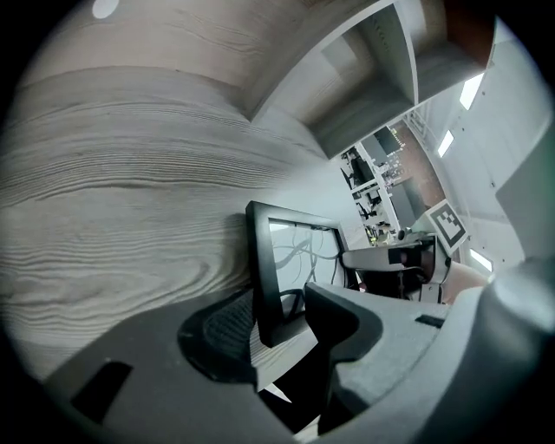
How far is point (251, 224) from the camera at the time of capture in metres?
0.105

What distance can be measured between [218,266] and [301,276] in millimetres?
72

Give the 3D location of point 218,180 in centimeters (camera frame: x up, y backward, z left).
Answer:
(4.0, -11.5, 5.7)

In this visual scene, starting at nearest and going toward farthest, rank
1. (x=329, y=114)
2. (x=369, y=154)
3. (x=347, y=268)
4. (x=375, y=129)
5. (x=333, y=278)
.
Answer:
(x=333, y=278), (x=347, y=268), (x=375, y=129), (x=329, y=114), (x=369, y=154)

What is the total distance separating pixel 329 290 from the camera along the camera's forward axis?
7.3 cm

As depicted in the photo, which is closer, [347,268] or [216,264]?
[216,264]

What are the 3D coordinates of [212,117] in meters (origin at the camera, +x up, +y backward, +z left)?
(0.133, -0.129, 0.084)

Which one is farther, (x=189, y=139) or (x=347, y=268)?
(x=347, y=268)

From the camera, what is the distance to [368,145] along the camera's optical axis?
177.6 cm

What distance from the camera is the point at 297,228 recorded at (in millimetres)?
127

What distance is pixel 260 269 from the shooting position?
0.310ft

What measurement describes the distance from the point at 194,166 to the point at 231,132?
0.252ft

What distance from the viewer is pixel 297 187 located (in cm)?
19.0

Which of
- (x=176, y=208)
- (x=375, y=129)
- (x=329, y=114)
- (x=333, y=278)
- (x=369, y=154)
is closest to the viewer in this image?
(x=176, y=208)

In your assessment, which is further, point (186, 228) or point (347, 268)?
point (347, 268)

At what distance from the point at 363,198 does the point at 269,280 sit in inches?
126.87

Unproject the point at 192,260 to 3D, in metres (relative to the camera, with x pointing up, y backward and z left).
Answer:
(-0.027, -0.082, 0.062)

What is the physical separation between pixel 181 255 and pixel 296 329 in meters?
0.107

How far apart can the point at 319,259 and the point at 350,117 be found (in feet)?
1.294

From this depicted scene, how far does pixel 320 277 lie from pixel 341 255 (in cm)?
5.2

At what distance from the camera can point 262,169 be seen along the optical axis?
0.508 ft

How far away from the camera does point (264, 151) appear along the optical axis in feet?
0.555

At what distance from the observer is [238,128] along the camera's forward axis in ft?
0.492
